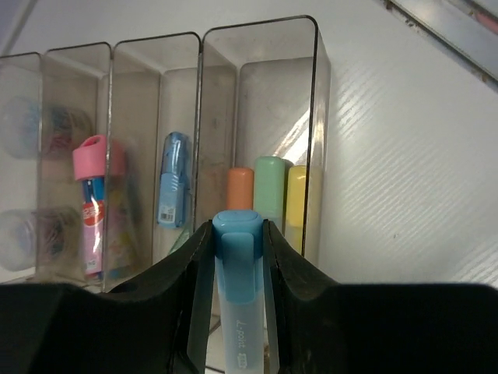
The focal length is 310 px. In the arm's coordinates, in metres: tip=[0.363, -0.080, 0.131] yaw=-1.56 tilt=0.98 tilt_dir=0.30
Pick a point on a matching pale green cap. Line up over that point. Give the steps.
Matching pale green cap: at (270, 167)
Spot straight below the gripper: (239, 229)
Gap right in the image ≈ -0.014 m (as if seen from straight overhead; perspective puts the point's pixel right of the landing spot)
Gap up in the image ≈ 0.040 m
Image right, in the arm's axes = (cos(yaw), sin(yaw)) = (cos(-1.56), sin(-1.56)) = (0.011, -1.000)
Image up, in the arm's axes = (-sin(yaw), cos(yaw)) = (1.000, 0.011)
Move = gap right × image right + gap up × image up = -0.014 × (0.011, -1.000) + 0.040 × (1.000, 0.011) = (0.040, 0.014) m
Goal = tip + move = (0.363, -0.080) + (0.040, 0.014) = (0.403, -0.066) m
Length of the move = √(0.040² + 0.014²) = 0.042 m
Lined up to begin with (within 0.02 m)? 0.042 ≥ 0.02, so no
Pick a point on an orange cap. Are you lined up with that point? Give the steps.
Orange cap: at (241, 177)
Spot straight below the gripper: (239, 229)
Gap right in the image ≈ -0.038 m
Gap up in the image ≈ 0.033 m
Image right, in the arm's axes = (cos(yaw), sin(yaw)) = (cos(-1.56), sin(-1.56)) = (0.011, -1.000)
Image up, in the arm's axes = (-sin(yaw), cos(yaw)) = (1.000, 0.011)
Move = gap right × image right + gap up × image up = -0.038 × (0.011, -1.000) + 0.033 × (1.000, 0.011) = (0.033, 0.038) m
Goal = tip + move = (0.363, -0.080) + (0.033, 0.038) = (0.396, -0.042) m
Length of the move = √(0.033² + 0.038²) = 0.050 m
Lined up (within 0.02 m)? 0.050 ≥ 0.02, so no
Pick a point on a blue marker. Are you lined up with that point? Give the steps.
Blue marker: at (173, 183)
Spot straight below the gripper: (239, 229)
Gap right in the image ≈ -0.104 m
Gap up in the image ≈ 0.031 m
Image right, in the arm's axes = (cos(yaw), sin(yaw)) = (cos(-1.56), sin(-1.56)) = (0.011, -1.000)
Image up, in the arm's axes = (-sin(yaw), cos(yaw)) = (1.000, 0.011)
Move = gap right × image right + gap up × image up = -0.104 × (0.011, -1.000) + 0.031 × (1.000, 0.011) = (0.030, 0.104) m
Goal = tip + move = (0.363, -0.080) + (0.030, 0.104) = (0.393, 0.024) m
Length of the move = √(0.030² + 0.104²) = 0.108 m
Lined up (within 0.02 m)? 0.108 ≥ 0.02, so no
